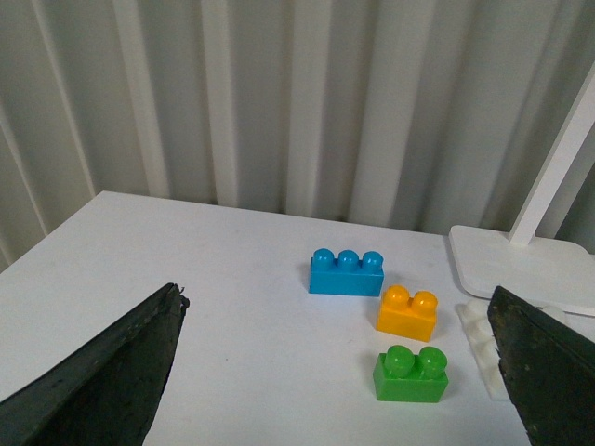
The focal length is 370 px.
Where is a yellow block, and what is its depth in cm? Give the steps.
Position in the image: (405, 316)
Edge pixels: (380, 306), (436, 318)
Apparent size = √((436 − 380)² + (318 − 306)²) = 57 px
True size ≈ 6.5 cm
Depth = focal length × true size / apparent size = 370 × 6.5 / 57 = 42.2 cm
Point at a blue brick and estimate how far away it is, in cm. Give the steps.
Position in the image: (346, 274)
Edge pixels: (311, 270), (383, 274)
Apparent size = √((383 − 311)² + (274 − 270)²) = 72 px
True size ≈ 9.5 cm
Depth = focal length × true size / apparent size = 370 × 9.5 / 72 = 48.8 cm
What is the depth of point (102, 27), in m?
0.621
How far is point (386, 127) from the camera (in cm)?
61.9
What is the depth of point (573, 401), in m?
0.072
